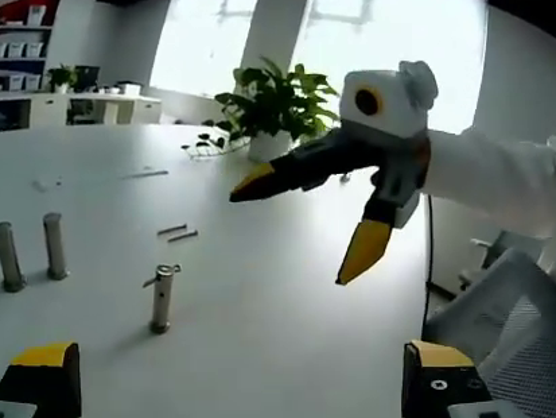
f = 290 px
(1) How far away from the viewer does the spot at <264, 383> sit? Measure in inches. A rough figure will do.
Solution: approx. 8in
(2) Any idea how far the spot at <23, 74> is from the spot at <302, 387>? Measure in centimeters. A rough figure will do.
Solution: approx. 559cm
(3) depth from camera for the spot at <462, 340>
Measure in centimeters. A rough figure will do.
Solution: approx. 27cm
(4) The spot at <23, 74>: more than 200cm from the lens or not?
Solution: yes
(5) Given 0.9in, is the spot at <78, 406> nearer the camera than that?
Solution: no
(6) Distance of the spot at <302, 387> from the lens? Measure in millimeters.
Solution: approx. 201mm
